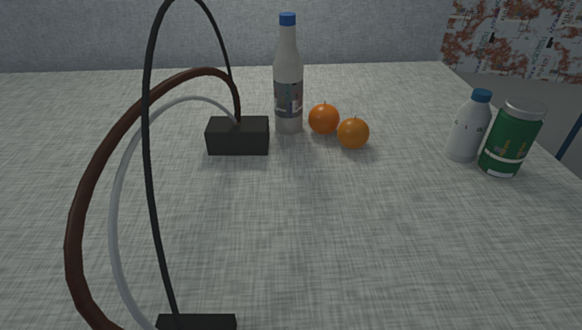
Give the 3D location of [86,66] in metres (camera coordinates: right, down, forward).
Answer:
(-0.637, -0.307, 1.010)

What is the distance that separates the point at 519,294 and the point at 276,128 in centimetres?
49.1

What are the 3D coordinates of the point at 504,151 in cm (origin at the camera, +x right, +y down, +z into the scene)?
(35.2, -2.2, 53.5)

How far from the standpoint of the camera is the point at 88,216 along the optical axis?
50.3 centimetres

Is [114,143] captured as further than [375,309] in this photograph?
No

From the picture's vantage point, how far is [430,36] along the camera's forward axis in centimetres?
101.3

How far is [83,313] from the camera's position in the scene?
0.827ft

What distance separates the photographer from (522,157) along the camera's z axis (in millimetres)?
536

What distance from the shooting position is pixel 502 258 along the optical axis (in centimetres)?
43.7

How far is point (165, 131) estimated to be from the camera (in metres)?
0.70

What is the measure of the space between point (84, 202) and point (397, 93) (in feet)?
2.48

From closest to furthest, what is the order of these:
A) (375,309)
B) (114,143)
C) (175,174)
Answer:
1. (114,143)
2. (375,309)
3. (175,174)

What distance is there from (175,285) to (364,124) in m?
0.42

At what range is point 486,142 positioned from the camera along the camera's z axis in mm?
563

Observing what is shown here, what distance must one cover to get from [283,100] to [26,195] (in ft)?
1.55

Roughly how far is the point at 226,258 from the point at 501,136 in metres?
0.47

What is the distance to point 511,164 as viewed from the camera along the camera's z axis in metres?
0.54

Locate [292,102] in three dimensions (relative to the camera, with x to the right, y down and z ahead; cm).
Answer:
(0.2, -12.3, 63.9)

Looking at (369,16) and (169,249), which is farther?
(369,16)

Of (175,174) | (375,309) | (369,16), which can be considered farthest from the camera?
(369,16)

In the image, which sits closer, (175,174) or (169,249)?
(169,249)

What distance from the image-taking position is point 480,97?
1.762ft

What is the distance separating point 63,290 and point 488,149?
0.67 m
